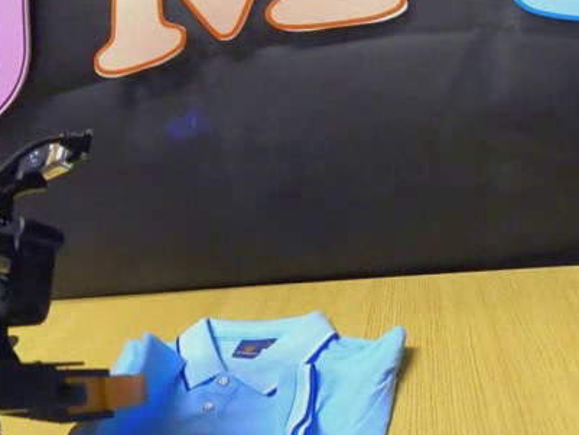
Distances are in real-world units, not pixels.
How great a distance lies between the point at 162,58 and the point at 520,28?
0.395 metres

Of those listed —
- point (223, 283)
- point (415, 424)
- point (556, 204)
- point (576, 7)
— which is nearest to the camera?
point (415, 424)

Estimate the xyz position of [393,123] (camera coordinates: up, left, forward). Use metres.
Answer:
(0.119, -0.108, 0.490)

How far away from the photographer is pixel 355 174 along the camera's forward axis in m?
0.517

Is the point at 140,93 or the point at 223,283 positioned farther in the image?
the point at 223,283

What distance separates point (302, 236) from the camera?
1.825 ft

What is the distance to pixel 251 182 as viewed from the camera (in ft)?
1.768

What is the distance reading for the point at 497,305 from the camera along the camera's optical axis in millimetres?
435

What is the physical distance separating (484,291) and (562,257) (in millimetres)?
145

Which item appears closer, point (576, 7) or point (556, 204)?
point (576, 7)

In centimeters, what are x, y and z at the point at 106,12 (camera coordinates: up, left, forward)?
(28.7, 23.9, 47.5)

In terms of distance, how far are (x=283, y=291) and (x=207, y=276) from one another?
10.9 centimetres

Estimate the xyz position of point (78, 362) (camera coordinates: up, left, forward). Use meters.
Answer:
(-0.172, 0.261, 0.484)

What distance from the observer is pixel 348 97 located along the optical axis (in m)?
0.487

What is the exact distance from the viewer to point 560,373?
0.309 metres

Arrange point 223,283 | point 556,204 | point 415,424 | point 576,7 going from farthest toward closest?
point 223,283, point 556,204, point 576,7, point 415,424

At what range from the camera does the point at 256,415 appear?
13.59 inches

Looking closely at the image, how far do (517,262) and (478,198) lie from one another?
0.113 m

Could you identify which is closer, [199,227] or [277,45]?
[277,45]

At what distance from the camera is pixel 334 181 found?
0.525m

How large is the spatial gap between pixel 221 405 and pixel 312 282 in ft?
0.802

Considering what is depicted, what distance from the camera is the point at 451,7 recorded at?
0.436 m

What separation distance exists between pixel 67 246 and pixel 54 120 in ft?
0.641
